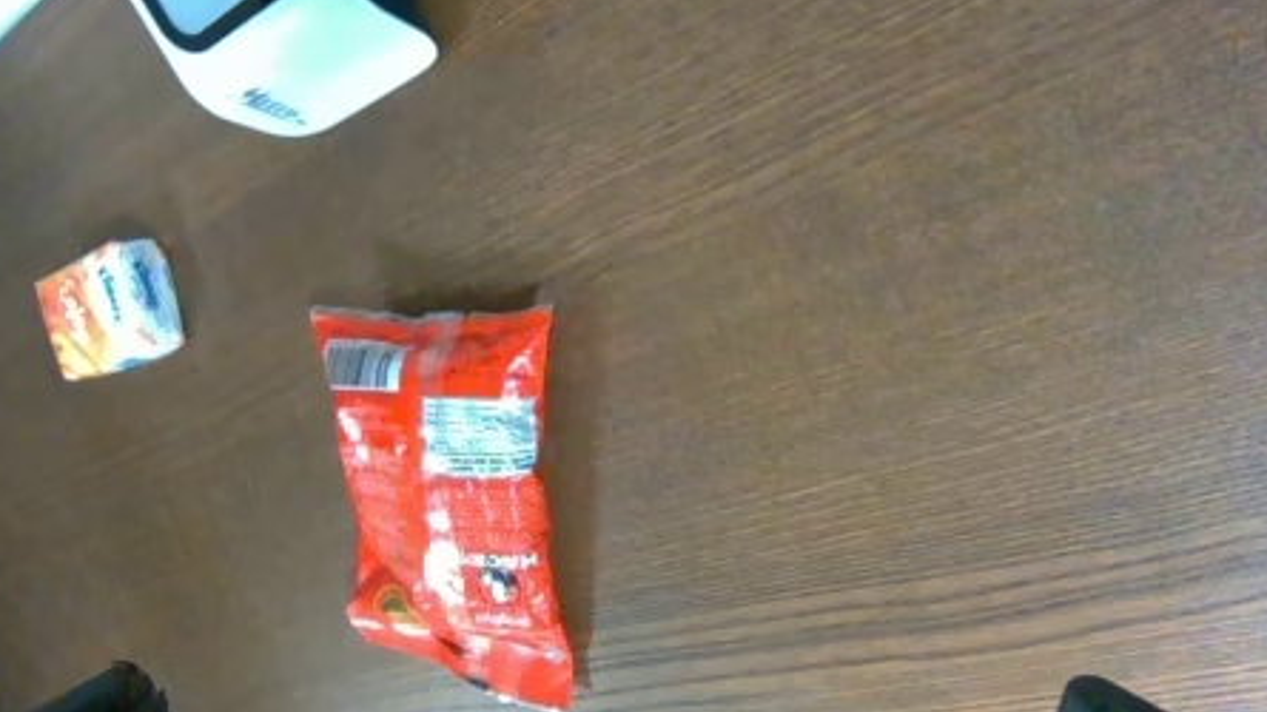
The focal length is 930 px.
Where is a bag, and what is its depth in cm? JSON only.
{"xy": [431, 374], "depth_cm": 35.6}
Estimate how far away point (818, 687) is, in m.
0.341
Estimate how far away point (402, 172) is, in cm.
38.9
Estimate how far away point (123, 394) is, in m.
0.494
